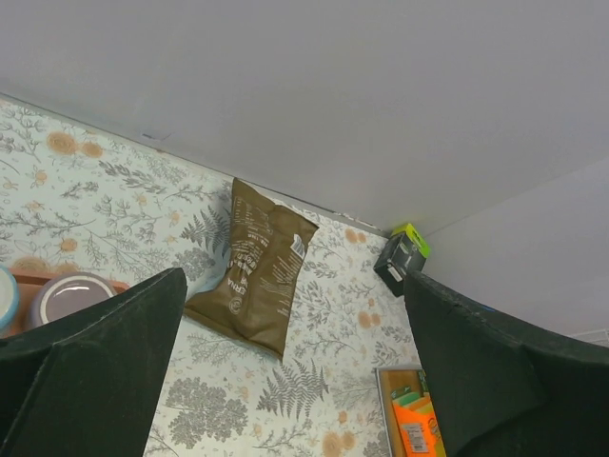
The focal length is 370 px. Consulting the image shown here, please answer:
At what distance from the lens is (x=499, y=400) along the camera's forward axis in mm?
79

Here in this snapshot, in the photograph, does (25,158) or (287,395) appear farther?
(287,395)

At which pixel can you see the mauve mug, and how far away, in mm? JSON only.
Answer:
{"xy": [66, 297], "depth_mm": 385}

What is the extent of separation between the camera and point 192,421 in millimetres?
512

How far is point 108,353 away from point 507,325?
3.78 inches

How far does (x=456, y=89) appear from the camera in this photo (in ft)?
1.99

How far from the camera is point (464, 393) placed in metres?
0.10

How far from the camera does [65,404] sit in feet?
0.24

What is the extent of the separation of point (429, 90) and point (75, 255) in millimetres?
588

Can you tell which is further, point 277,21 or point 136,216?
point 136,216

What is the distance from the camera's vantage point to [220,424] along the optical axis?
1.752 ft

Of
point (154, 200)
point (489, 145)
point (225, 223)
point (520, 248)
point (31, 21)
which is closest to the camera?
point (31, 21)

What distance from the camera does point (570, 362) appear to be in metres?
0.06

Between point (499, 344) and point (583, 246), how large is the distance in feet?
2.93

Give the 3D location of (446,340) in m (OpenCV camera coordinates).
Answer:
(0.043, 0.031, 0.106)

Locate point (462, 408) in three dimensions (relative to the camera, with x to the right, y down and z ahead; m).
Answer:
(0.043, 0.046, 0.096)

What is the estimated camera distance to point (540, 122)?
0.68 metres

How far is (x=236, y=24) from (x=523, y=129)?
1.833 feet

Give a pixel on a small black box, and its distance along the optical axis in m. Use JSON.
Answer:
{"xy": [402, 256], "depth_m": 0.915}
